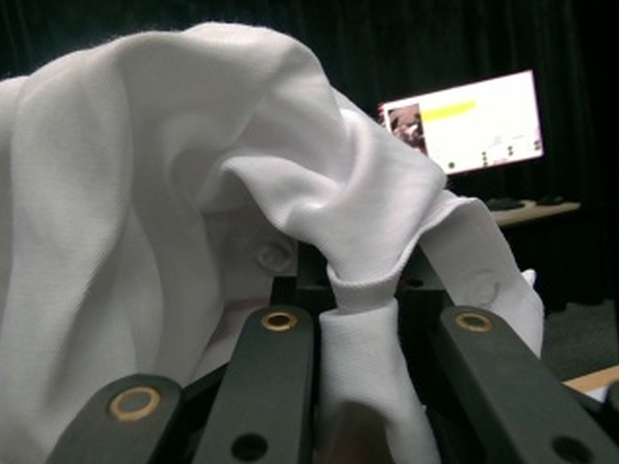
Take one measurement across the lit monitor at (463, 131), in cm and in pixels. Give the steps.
Actual span ≈ 33.9 cm
Edge pixels: (454, 88), (472, 168)
Apparent span = √((472 − 454)² + (168 − 88)²) = 82 px
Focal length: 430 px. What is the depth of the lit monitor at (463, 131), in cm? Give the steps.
Depth = focal length × actual span / apparent span = 430 × 33.9 / 82 = 177.8 cm
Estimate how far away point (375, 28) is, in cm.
200.9
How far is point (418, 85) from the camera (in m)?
2.089
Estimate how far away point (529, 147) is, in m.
1.753
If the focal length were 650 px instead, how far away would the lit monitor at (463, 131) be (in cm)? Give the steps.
Depth = focal length × actual span / apparent span = 650 × 33.9 / 82 = 268.7 cm
